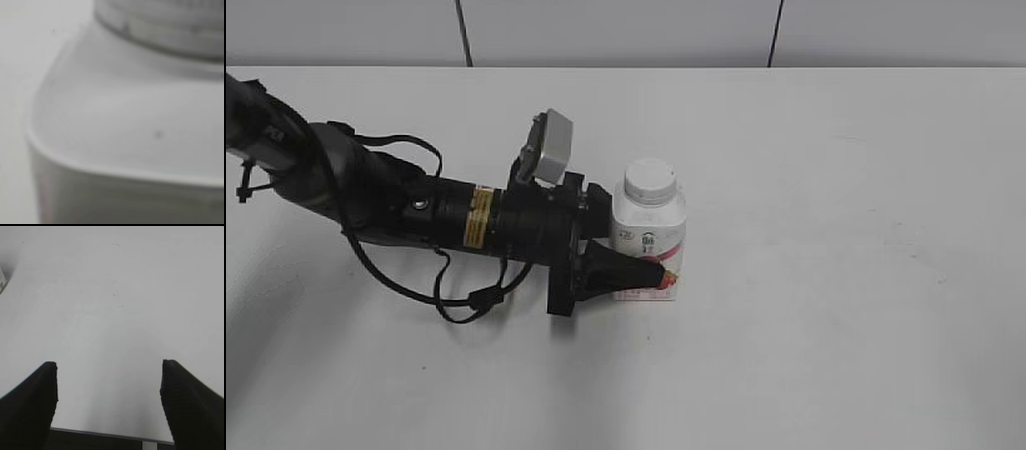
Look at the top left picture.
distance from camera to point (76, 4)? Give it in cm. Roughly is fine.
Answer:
about 36 centimeters
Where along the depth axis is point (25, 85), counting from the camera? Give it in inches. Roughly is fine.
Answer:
about 9 inches
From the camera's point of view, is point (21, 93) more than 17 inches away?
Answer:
no
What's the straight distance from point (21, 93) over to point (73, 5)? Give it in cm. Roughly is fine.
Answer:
about 15 centimeters
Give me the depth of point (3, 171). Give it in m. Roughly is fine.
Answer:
about 0.17 meters
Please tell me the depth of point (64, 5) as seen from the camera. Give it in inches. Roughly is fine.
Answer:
about 14 inches
